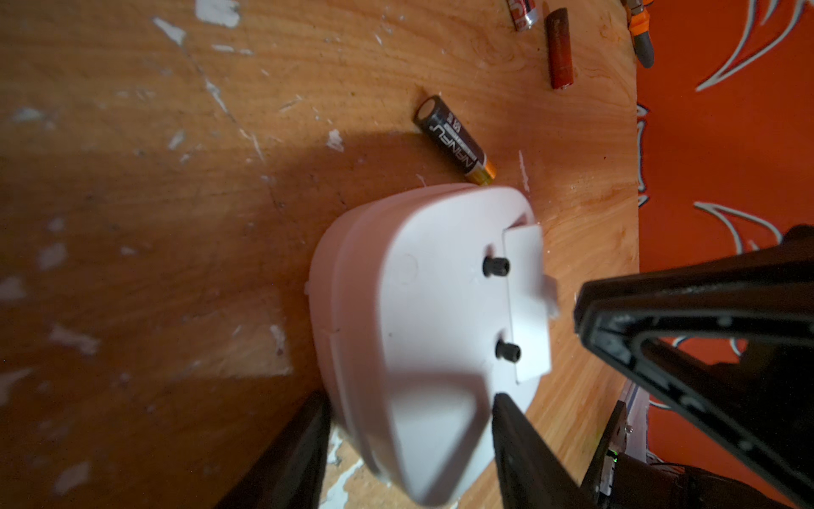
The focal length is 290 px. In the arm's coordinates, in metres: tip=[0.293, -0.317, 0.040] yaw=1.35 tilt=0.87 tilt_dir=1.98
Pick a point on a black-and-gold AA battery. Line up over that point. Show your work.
Black-and-gold AA battery: at (436, 121)
Where the gripper would land: (412, 407)
Offset right in the picture ≈ 0.023 m
Offset up in the picture ≈ 0.098 m
Picture right, in the arm's axes = (cos(yaw), sin(yaw)) = (cos(1.35), sin(1.35)) = (0.219, 0.976)
Picture up, in the arm's axes = (-sin(yaw), cos(yaw)) = (-0.976, 0.219)
Move = offset right × picture right + offset up × picture up = 0.023 × (0.219, 0.976) + 0.098 × (-0.976, 0.219) = (-0.091, 0.044) m
New position = tip + move = (0.293, -0.317) + (-0.091, 0.044) = (0.202, -0.273) m
Length of the move = √((-0.091)² + 0.044²) = 0.101 m
Lined up before moving (within 0.02 m)? 0.101 ≥ 0.02, so no
